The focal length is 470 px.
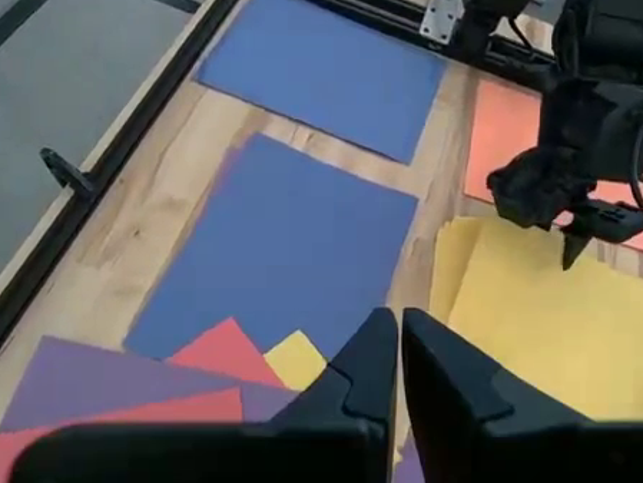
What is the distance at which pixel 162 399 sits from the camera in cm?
45.6

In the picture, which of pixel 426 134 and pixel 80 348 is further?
pixel 426 134

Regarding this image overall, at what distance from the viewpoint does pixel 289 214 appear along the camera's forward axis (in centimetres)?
57.1

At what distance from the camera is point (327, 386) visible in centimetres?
6.7

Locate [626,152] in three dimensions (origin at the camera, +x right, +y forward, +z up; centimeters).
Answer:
(26.1, 37.6, 7.6)

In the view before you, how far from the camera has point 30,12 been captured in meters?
1.630

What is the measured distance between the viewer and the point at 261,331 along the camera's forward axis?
0.499 metres

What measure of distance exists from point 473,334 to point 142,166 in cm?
43.9

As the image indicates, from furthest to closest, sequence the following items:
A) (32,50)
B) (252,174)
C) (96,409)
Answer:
(32,50) > (252,174) > (96,409)

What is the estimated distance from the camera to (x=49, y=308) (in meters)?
0.486

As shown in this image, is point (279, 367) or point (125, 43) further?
point (125, 43)

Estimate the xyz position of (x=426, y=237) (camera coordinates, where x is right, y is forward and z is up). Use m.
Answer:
(0.133, 0.579, 0.005)

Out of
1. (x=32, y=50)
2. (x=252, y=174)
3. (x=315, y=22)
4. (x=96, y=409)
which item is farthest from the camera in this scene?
(x=32, y=50)

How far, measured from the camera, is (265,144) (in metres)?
0.615

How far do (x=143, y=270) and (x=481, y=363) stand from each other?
0.493m

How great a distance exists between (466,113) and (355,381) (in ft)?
2.257

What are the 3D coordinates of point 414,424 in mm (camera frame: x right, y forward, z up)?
(19, 90, -36)

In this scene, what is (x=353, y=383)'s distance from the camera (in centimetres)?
6.7

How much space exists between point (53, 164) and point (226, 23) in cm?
33.7

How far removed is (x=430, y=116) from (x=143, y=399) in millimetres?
518

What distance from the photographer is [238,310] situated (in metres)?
0.507

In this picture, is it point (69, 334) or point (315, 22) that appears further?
point (315, 22)

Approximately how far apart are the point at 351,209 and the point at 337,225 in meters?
0.030
